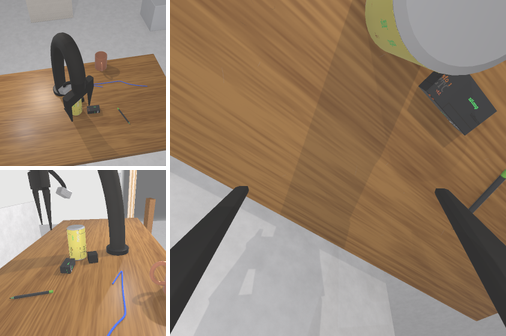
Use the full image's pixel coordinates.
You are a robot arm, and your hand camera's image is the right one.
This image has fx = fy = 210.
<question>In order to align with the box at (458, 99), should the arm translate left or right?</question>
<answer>Right</answer>
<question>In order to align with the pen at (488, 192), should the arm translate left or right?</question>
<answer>Right</answer>
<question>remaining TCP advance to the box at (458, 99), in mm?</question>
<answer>103 millimetres</answer>
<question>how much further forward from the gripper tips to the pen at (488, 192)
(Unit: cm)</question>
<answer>12.1 centimetres</answer>
